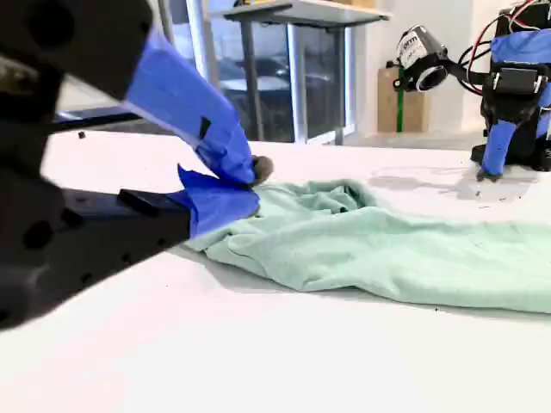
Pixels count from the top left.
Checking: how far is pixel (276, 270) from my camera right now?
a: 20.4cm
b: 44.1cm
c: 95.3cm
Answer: a
